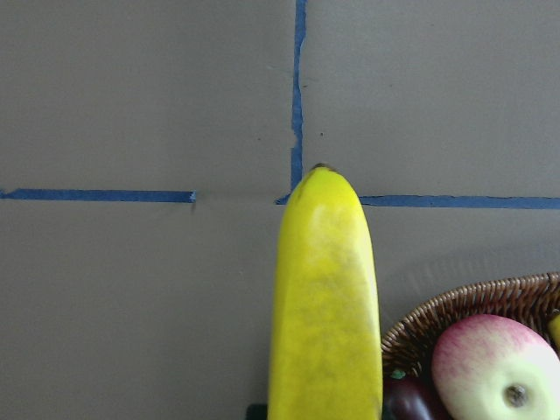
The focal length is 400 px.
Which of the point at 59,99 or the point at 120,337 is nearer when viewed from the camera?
the point at 120,337

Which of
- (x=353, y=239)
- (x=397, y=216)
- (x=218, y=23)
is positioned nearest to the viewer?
(x=353, y=239)

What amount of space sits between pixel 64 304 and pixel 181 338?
0.364ft

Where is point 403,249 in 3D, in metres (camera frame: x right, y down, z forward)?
(0.103, 0.035, 0.341)

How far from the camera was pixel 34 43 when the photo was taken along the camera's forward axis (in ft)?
1.260

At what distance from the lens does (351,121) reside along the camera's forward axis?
13.91 inches

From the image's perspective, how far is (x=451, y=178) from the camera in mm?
343

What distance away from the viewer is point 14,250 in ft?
1.209

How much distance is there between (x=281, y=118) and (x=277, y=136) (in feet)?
0.055

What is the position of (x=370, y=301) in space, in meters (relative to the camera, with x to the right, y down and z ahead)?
(0.029, 0.030, 0.133)

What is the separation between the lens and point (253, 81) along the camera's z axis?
0.363 metres

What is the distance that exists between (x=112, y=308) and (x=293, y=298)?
27.5 cm

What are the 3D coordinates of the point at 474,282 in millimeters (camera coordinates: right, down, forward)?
(160, 61, 334)

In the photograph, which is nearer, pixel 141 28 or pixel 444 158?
pixel 444 158

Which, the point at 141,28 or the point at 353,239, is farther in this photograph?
the point at 141,28

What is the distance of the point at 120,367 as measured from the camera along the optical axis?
1.155ft

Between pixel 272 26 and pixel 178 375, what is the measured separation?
319 mm

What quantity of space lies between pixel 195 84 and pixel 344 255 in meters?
0.282

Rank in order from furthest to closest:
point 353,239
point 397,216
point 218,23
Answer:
point 218,23, point 397,216, point 353,239

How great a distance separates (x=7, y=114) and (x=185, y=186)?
0.614 feet

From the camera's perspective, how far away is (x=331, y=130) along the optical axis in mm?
354

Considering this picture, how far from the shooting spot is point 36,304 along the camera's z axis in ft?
1.190

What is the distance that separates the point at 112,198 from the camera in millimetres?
366
